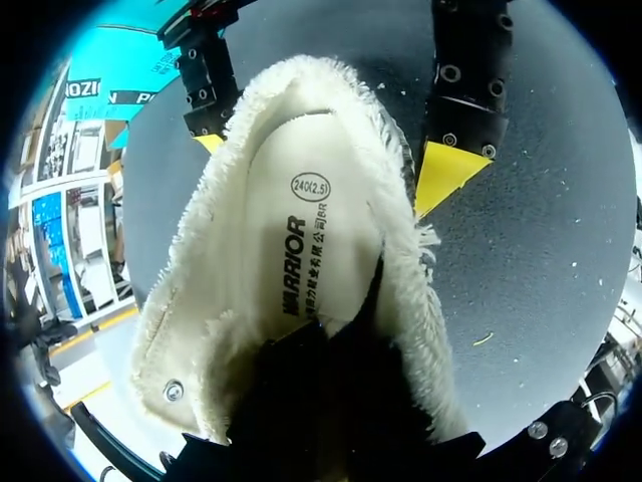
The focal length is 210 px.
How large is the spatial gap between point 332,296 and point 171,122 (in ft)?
0.773

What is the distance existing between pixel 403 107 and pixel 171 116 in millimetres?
227

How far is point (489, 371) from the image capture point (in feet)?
0.284

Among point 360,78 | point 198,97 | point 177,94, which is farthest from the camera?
point 177,94

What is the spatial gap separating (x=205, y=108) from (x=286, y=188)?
5.3cm

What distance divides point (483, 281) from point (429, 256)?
3.2 cm

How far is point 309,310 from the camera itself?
8.5 centimetres

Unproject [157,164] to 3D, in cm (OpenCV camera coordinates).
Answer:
(-19.0, -9.3, 16.8)

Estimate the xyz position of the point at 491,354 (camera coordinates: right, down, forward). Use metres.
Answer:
(0.098, 0.065, 0.085)

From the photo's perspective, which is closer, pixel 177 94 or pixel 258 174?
pixel 258 174

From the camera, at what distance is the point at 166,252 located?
18.5 centimetres

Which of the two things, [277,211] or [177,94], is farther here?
[177,94]

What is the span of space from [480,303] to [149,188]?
32.6cm

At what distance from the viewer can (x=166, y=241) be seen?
18.1cm

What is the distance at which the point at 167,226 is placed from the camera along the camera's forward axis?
0.175 metres

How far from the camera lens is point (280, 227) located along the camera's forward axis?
0.082 m

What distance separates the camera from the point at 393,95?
8.1 centimetres

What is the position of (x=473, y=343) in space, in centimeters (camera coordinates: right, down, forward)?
(8.3, 5.5, 8.9)

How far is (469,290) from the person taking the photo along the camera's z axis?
87mm

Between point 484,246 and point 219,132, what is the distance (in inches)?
5.15

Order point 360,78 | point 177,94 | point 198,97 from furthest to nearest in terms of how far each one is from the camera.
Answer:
point 177,94 → point 360,78 → point 198,97

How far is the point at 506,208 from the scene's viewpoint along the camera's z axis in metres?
0.072

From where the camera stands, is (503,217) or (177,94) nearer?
(503,217)
